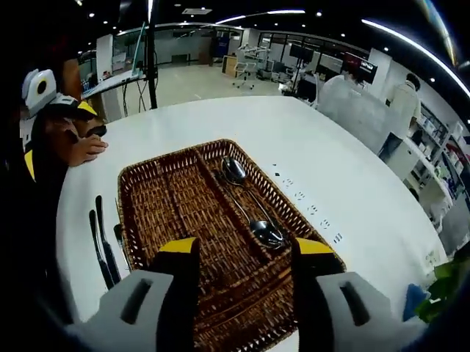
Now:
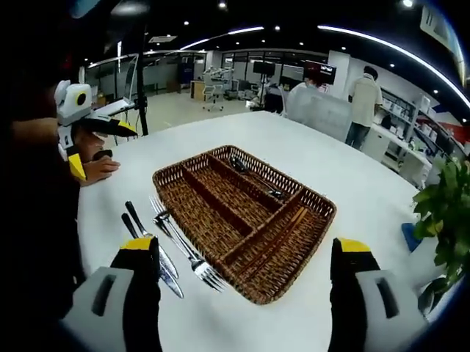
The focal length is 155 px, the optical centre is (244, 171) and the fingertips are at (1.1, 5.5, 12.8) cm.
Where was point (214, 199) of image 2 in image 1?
[181, 220]
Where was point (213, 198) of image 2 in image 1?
[180, 218]
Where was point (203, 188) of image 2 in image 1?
[173, 199]
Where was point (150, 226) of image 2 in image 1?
[110, 235]
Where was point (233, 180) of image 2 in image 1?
[218, 195]
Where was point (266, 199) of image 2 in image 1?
[248, 237]
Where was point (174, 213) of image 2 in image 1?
[131, 227]
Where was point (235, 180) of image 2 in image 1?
[219, 195]
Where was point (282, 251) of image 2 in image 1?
[250, 314]
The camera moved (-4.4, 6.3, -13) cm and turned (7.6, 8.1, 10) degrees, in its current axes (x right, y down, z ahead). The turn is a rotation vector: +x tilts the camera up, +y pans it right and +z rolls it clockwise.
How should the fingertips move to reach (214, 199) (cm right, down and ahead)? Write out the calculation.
Match in image 1: (181, 220)
Lens distortion: too large to triangulate
Estimated depth ~ 29.5 cm
Right of the camera = (x - centre x) * depth / focal length = (214 - 244) * 29.5 / 155 = -5.7 cm
Down from the camera = (y - centre y) * depth / focal length = (199 - 171) * 29.5 / 155 = 5.3 cm
Offset = (right, down, depth) - fingertips = (-5.7, 5.3, 29.5) - (1.1, 5.5, 12.8) = (-6.8, -0.2, 16.7) cm
Would closing now pinch that exact spot? no
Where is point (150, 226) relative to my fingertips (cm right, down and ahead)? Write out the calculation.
Match in image 1: (110, 235)
Lens distortion: too large to triangulate
Estimated depth ~ 25.7 cm
Right of the camera ~ -18.9 cm
Down from the camera ~ 11.3 cm
Offset = (right, down, depth) - fingertips = (-18.9, 11.3, 25.7) - (1.1, 5.5, 12.8) = (-20.0, 5.8, 12.9) cm
Would closing now pinch that exact spot? no
